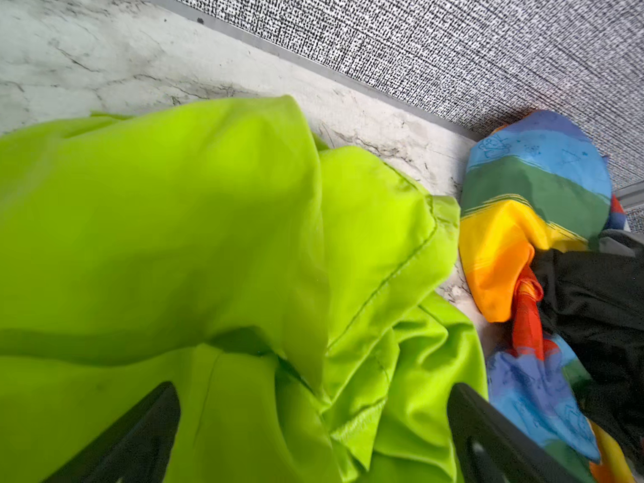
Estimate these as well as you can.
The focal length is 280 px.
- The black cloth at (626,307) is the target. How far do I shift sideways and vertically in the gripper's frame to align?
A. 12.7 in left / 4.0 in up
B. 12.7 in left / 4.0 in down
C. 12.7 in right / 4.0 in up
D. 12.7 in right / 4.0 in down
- D. 12.7 in right / 4.0 in down
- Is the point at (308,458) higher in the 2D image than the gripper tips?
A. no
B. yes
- A. no
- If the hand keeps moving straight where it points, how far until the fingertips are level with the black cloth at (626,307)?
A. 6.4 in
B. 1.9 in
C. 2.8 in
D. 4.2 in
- A. 6.4 in
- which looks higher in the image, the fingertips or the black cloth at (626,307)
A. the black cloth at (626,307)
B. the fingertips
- A. the black cloth at (626,307)
